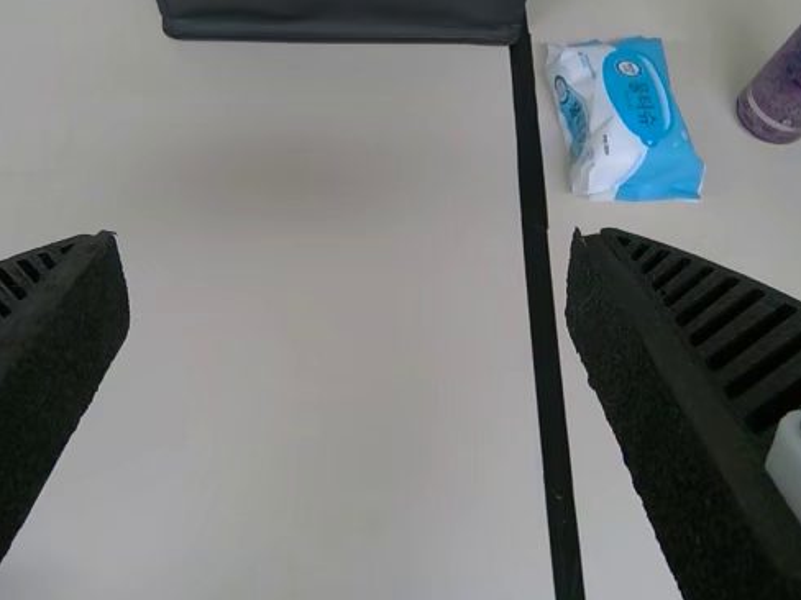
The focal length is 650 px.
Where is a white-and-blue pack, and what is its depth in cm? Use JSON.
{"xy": [624, 127], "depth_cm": 44.2}
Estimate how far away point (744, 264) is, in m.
0.460
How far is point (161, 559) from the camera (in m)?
0.376
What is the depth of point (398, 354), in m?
0.429
